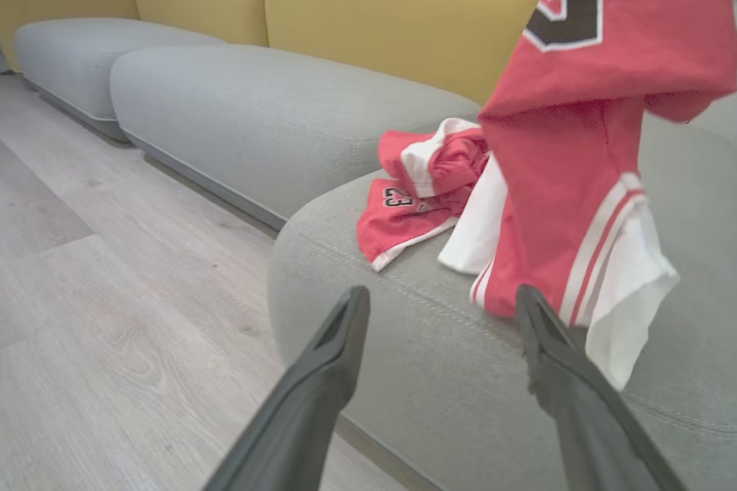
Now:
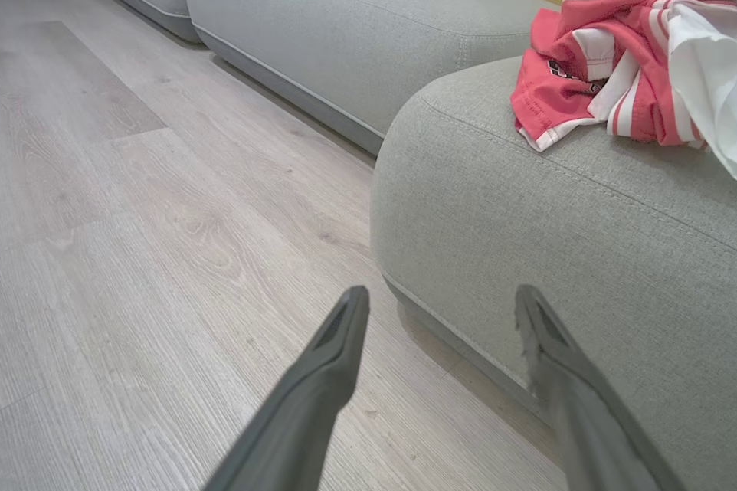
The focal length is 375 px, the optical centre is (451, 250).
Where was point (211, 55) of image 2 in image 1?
[141, 153]
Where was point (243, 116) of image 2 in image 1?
[171, 214]
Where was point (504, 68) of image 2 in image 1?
[363, 190]
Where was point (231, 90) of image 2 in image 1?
[161, 187]
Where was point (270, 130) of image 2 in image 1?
[197, 225]
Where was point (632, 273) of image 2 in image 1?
[451, 369]
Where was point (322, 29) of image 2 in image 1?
[236, 136]
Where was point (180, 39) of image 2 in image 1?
[111, 139]
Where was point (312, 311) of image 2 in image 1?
[230, 409]
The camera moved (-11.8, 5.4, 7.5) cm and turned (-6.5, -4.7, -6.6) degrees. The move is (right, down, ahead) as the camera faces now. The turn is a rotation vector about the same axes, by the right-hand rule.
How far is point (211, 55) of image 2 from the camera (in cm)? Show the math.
In image 1: (141, 153)
Lens distortion: too large to triangulate
Depth ≈ 128.5 cm
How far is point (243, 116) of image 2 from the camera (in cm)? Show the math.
In image 1: (171, 214)
Lens distortion: small
Corrected for the turn = (171, 214) rotated by (6.5, 4.7, 6.6) degrees = (219, 144)
Shift in y = 144 − 116 = 28 px
Pixels from centre = 144 − 250 = -106 px
Depth = (focal length × move down − pixels from centre × move ahead) ÷ shift = (375 × 5.4 − (-106) × 7.5) ÷ 28 = (2025 − (-795)) ÷ 28 = 2820 ÷ 28 = 100.7 cm
